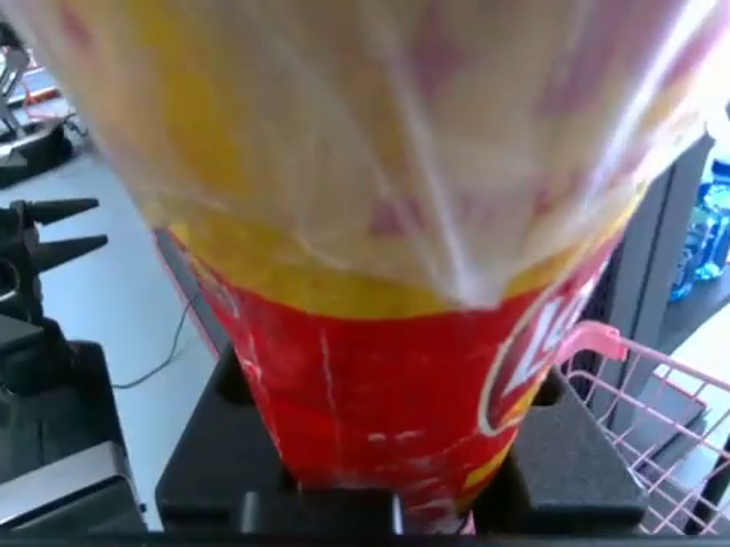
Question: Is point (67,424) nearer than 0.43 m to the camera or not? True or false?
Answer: False.

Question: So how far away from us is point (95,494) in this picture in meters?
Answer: 0.503 m.

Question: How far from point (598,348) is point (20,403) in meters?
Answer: 0.665 m.

